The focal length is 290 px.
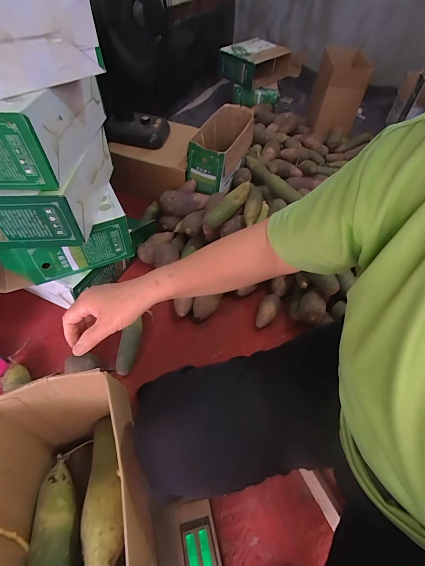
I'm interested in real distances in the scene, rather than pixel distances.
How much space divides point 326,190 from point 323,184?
0.050 feet

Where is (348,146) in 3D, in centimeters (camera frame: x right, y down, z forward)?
(70.9, -71.6, 151.0)

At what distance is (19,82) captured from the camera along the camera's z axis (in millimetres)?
495

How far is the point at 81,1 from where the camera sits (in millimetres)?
486

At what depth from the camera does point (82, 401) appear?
0.430 meters

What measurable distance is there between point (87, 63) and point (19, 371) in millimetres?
691

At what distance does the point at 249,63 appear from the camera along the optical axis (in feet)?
5.504

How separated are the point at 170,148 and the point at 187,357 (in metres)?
0.821

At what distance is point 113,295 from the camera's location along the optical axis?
358mm

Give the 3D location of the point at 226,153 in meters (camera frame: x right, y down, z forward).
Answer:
(0.048, -0.445, 0.987)

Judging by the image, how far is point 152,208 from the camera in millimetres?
1134

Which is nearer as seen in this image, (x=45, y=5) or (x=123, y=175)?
(x=45, y=5)

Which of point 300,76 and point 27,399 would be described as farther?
point 300,76

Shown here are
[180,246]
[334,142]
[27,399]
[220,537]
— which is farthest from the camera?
[334,142]

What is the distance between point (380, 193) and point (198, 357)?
0.641 metres

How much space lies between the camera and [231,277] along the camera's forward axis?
0.394 m

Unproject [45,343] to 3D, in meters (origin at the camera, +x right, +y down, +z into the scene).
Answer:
(-0.471, 0.170, 0.811)

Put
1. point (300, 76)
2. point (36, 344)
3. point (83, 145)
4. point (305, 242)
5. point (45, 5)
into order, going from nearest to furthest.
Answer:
point (305, 242), point (45, 5), point (83, 145), point (36, 344), point (300, 76)

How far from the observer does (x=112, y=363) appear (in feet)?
2.387

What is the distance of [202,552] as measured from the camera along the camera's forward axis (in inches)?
19.92

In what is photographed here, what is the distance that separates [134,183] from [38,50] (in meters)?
0.667

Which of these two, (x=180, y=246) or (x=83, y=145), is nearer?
(x=83, y=145)

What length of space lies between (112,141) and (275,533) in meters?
1.261
